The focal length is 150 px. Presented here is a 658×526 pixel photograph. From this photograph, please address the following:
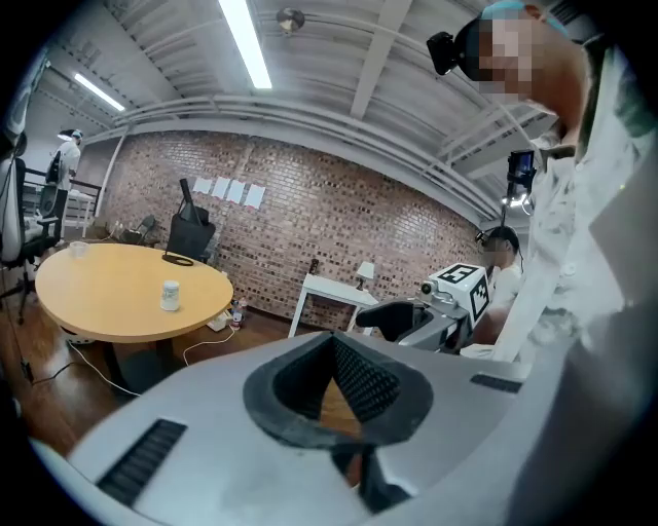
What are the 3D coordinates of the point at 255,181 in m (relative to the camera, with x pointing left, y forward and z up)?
(0.964, 1.778, 1.031)

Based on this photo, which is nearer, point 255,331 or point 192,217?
point 192,217

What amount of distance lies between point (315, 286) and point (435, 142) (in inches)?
88.24

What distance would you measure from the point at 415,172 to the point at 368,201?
91.2 centimetres

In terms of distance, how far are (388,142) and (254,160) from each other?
174.7 cm

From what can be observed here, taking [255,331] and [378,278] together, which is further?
[378,278]

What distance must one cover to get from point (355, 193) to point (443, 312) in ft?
6.498

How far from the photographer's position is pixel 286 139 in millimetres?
1748

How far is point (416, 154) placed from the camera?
1.609 meters

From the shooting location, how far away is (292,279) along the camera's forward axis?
76.10 inches

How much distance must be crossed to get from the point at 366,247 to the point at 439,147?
1629 mm

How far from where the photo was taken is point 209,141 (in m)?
1.625

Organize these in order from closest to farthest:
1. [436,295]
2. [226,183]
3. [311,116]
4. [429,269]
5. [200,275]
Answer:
[436,295], [200,275], [311,116], [226,183], [429,269]

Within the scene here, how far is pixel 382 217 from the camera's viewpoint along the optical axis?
6.421 ft

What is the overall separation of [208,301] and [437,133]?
258.1cm

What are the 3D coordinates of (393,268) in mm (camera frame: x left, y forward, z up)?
(-864, 2025, -112)

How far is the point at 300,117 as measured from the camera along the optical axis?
1.433 metres

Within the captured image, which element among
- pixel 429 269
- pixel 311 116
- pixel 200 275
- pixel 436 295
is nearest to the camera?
pixel 436 295

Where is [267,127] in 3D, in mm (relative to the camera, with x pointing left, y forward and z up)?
(869, 1699, 1866)

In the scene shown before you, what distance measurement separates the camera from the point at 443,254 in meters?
2.069

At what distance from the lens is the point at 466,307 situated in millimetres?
161

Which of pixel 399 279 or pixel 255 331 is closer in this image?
pixel 255 331

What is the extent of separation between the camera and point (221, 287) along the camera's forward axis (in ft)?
2.390
